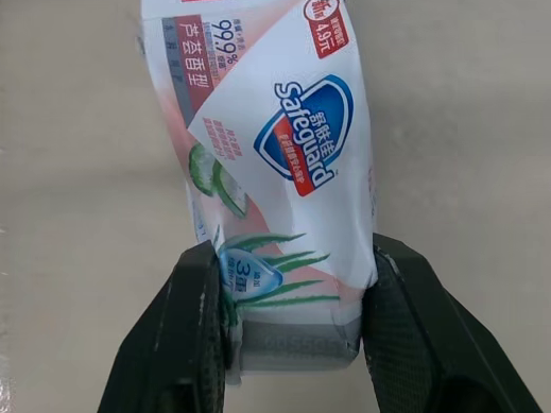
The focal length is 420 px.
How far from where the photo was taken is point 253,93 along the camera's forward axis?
0.095 m

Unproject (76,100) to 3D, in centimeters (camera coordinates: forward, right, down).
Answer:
(15.3, -7.5, -4.0)

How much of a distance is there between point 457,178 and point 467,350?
98mm

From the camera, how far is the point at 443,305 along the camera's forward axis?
68 millimetres

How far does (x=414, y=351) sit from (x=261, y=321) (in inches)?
1.09

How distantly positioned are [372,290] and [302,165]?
1.13 inches

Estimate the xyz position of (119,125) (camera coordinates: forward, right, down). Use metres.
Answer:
(0.151, -0.058, -0.030)

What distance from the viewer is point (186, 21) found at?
0.353 feet

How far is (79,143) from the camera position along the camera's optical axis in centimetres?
15.0

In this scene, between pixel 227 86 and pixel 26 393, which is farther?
pixel 26 393

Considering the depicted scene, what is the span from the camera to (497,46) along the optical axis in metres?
0.157

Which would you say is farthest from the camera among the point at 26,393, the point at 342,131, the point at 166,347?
the point at 26,393

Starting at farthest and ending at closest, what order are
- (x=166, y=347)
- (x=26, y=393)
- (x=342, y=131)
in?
(x=26, y=393) → (x=342, y=131) → (x=166, y=347)

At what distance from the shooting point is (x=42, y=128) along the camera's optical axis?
151 mm

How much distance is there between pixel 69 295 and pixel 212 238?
85mm

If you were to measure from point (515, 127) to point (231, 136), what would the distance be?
4.49 inches

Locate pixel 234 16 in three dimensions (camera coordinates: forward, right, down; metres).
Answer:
(0.108, -0.011, -0.049)

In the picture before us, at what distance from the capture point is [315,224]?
82 mm

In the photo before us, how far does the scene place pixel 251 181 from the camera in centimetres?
8.7

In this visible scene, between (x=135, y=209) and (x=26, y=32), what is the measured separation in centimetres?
8.6

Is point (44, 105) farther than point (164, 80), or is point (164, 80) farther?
point (44, 105)

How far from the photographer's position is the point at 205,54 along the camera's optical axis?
0.102 metres
